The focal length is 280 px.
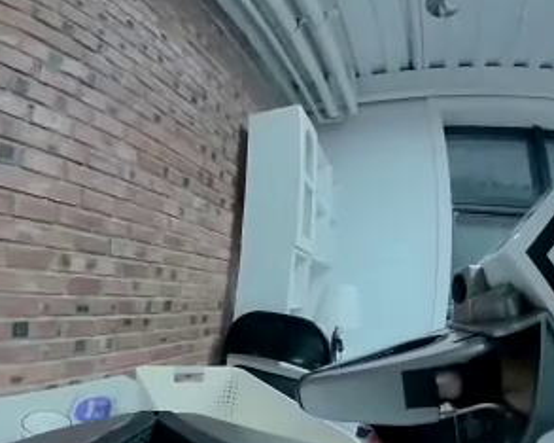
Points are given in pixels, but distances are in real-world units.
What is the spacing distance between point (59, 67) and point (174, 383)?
84.1 centimetres

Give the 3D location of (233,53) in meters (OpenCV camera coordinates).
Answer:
(-0.174, -0.911, 1.515)

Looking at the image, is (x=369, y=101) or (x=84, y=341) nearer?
(x=84, y=341)

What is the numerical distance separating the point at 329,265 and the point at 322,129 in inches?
46.75

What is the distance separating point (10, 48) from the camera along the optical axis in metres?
0.44

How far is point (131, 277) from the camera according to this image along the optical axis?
30.40 inches

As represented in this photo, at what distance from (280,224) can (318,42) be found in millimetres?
1296

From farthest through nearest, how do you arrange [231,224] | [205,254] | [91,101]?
[231,224], [205,254], [91,101]

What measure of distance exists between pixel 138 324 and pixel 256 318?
523mm

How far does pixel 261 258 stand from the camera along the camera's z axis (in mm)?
1269

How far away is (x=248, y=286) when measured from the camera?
49.37 inches

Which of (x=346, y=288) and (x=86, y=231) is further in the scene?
(x=346, y=288)

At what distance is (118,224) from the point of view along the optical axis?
736 mm

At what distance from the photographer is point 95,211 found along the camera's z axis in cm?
66.1

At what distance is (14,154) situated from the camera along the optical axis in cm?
45.3

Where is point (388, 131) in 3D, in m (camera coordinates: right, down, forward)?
(0.937, -0.734, 2.526)

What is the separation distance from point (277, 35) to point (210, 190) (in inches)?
46.29

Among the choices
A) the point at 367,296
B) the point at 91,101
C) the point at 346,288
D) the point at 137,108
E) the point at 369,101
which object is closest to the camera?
the point at 91,101

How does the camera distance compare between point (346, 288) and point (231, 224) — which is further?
point (231, 224)

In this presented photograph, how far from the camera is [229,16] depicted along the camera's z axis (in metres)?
1.53

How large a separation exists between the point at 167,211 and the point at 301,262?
68.4 centimetres

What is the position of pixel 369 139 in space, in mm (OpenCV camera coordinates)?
(777, -673, 2540)

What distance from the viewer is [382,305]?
218.1cm
